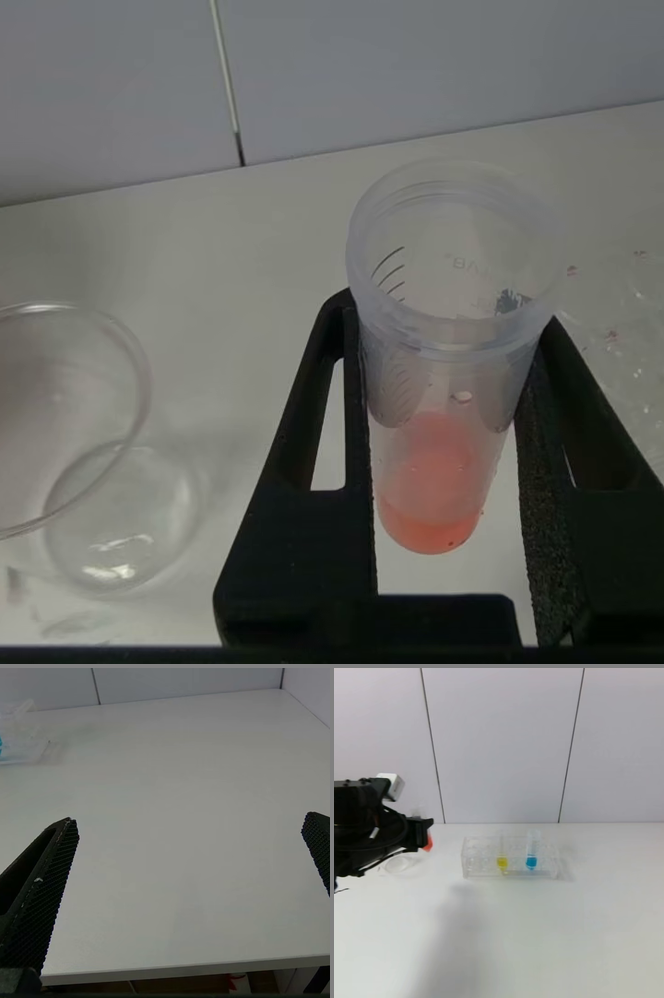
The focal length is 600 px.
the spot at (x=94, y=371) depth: 13 inches.
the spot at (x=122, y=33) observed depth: 12 inches.
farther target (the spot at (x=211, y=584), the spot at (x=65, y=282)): The spot at (x=65, y=282).
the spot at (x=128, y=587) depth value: 10 inches.
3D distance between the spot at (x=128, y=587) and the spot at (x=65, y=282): 7 inches.
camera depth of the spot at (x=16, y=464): 12 inches.
